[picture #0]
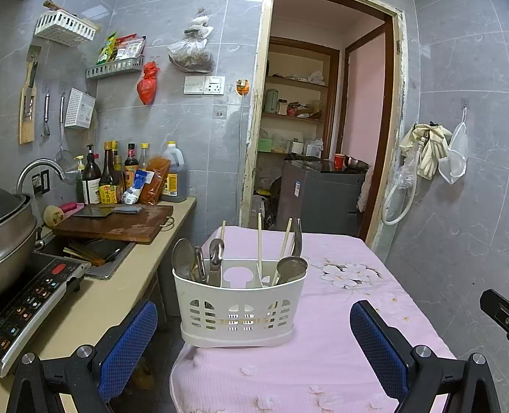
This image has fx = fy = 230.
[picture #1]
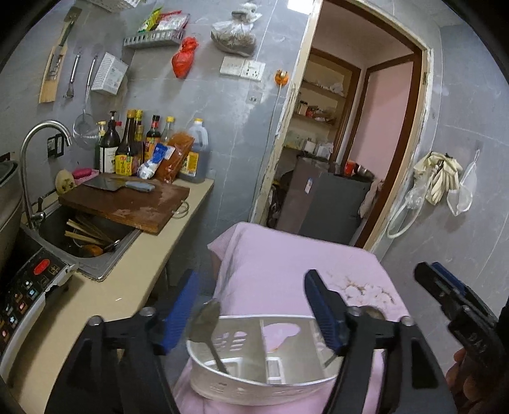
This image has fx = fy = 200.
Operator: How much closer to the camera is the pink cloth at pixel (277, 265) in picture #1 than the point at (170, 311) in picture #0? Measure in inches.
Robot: 30.5 inches
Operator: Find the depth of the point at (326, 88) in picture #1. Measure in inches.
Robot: about 63.8 inches
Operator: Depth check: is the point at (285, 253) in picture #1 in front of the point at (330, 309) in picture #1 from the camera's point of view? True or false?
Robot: false
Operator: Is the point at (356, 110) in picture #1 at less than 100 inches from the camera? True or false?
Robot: true
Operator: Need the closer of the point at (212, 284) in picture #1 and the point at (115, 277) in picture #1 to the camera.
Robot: the point at (115, 277) in picture #1
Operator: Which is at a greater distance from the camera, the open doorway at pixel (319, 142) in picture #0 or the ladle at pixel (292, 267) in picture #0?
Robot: the open doorway
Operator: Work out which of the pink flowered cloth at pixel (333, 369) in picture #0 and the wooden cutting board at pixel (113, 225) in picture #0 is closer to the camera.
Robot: the pink flowered cloth
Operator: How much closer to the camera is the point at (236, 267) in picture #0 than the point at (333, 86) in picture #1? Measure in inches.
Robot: 49.1 inches
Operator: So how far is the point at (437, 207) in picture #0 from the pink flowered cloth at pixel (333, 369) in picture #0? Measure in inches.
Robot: about 36.5 inches
